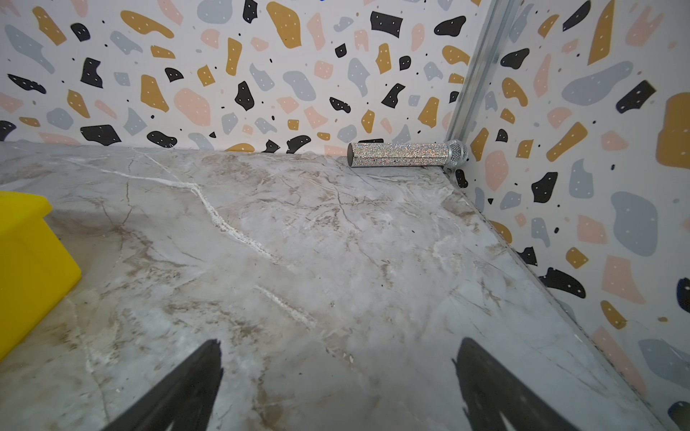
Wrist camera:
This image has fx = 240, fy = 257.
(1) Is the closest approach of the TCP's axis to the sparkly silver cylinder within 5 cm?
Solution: No.
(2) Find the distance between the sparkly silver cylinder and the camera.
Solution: The sparkly silver cylinder appears at a camera distance of 41.9 cm.
